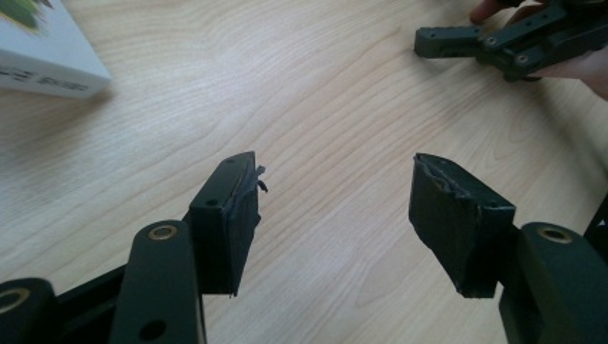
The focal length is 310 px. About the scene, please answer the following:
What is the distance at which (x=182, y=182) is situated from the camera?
151 mm

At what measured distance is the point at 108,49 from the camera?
145 millimetres

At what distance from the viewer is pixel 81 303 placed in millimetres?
62

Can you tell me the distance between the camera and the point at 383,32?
0.225 m

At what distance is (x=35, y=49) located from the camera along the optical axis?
0.317 ft

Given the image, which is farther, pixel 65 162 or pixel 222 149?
pixel 222 149

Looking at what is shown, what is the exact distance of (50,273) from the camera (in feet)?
0.407

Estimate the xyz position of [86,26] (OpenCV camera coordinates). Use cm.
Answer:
(-10.0, -6.7, 14.2)

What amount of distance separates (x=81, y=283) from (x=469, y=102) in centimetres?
28.2

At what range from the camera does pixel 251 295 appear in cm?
15.7

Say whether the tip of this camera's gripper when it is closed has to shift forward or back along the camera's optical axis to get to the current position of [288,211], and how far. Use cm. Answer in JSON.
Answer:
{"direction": "forward", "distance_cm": 6.1}

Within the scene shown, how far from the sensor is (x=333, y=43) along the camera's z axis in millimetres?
203

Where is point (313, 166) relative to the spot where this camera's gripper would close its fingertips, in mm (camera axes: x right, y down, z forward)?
(-4, -5, 72)

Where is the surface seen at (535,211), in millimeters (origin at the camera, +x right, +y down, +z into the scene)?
(206, 35, 275)

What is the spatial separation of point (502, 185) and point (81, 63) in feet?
0.961

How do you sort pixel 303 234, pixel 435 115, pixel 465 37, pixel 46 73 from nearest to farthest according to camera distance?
pixel 46 73 → pixel 303 234 → pixel 465 37 → pixel 435 115

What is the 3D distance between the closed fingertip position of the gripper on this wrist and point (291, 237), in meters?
0.070

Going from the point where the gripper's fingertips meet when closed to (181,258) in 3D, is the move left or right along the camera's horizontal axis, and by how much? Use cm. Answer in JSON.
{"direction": "left", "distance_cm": 3.4}

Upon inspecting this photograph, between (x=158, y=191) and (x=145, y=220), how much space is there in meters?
0.014

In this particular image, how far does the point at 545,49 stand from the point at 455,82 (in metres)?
0.062

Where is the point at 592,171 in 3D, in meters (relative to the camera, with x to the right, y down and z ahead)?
(0.308, -0.001, 0.329)

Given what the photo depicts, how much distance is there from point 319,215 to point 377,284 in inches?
2.29

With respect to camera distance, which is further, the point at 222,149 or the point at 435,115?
the point at 435,115

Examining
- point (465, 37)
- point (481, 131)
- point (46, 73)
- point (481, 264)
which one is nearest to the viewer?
point (481, 264)

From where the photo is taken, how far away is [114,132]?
141 millimetres

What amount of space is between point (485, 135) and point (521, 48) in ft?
0.242

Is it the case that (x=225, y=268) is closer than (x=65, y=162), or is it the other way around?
(x=225, y=268)
